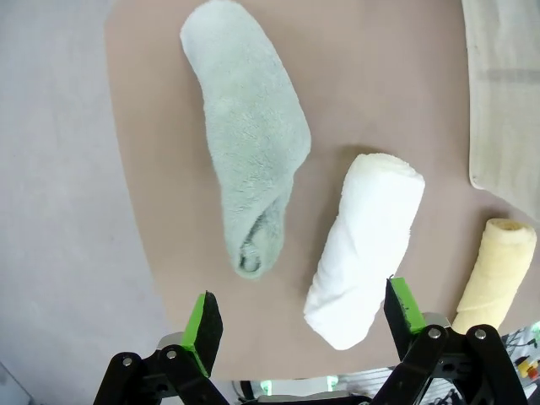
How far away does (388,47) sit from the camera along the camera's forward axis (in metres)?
0.280

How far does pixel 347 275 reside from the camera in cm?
30.0

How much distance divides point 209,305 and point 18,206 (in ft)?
6.165

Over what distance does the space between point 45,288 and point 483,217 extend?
220.9cm

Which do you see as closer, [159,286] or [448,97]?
[448,97]

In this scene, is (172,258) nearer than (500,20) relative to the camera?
No

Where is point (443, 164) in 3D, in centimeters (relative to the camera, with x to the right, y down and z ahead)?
(21.0, -5.0, 32.5)

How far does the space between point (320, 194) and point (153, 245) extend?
0.220m

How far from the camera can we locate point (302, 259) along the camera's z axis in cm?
37.7

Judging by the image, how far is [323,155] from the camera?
328 mm

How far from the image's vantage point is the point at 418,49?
0.278 metres

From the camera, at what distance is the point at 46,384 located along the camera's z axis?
2.116 m

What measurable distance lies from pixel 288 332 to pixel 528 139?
1.291 feet

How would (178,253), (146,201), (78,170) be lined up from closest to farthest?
(146,201)
(178,253)
(78,170)

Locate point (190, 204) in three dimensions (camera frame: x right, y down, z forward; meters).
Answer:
(-0.093, -0.002, 0.354)

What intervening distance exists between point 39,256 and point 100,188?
739mm

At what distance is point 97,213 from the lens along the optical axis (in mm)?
1345

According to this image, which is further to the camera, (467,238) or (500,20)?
(467,238)

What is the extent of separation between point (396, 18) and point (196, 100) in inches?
9.36

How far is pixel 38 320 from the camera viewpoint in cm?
171.0

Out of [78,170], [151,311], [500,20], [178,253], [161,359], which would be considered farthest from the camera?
[151,311]

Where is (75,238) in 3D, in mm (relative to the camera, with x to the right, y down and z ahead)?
(-1038, 174, 1408)

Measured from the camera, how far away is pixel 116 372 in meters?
0.082
